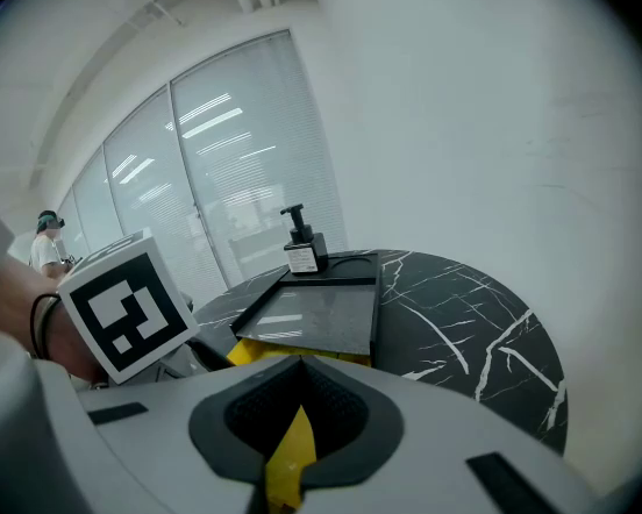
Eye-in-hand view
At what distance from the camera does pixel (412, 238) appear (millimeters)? roughly 1049 mm
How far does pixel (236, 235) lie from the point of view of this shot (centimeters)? roughly 129.8 cm
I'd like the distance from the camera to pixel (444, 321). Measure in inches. roughly 9.8 in
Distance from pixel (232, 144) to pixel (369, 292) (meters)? roughly 1.419 m
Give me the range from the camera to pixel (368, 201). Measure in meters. roughly 1.199 m
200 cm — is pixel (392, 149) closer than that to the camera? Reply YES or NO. YES
